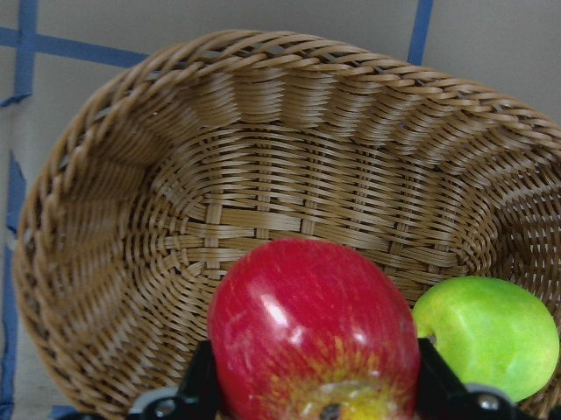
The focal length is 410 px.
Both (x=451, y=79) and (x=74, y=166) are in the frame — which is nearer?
(x=74, y=166)

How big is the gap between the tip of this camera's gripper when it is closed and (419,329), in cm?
11.7

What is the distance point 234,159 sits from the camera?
255 millimetres

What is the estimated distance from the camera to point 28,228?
0.627ft

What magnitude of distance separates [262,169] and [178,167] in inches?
2.04

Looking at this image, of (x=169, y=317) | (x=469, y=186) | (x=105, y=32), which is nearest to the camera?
(x=105, y=32)

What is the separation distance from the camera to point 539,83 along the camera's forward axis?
0.288 meters

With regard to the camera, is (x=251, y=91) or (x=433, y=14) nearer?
(x=251, y=91)

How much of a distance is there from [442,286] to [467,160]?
0.085m

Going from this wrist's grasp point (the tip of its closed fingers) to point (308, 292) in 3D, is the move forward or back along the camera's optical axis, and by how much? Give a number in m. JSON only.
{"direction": "back", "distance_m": 0.027}

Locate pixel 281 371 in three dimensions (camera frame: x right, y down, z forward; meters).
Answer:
(-0.001, 0.051, 0.125)

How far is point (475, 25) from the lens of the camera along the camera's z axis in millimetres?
273

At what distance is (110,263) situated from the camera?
0.243 meters

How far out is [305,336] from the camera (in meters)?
0.125

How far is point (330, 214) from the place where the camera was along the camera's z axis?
27.3cm

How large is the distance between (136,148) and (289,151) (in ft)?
0.308

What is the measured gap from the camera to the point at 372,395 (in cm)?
11.7

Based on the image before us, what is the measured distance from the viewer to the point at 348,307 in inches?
5.14

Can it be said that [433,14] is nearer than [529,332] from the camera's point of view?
No

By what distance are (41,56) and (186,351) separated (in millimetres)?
200

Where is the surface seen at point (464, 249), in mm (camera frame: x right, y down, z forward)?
(128, 31, 292)

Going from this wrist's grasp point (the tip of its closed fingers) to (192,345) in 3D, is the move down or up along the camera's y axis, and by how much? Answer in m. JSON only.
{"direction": "down", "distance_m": 0.032}

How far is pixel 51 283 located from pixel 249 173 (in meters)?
0.124

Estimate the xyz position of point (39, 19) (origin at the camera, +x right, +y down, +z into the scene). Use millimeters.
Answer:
(-141, -107, 229)

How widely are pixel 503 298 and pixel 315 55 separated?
174mm

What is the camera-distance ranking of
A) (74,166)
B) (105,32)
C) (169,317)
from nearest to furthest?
(74,166)
(105,32)
(169,317)

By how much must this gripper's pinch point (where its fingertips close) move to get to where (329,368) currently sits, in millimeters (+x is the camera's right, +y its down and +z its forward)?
(2, -10, -35)
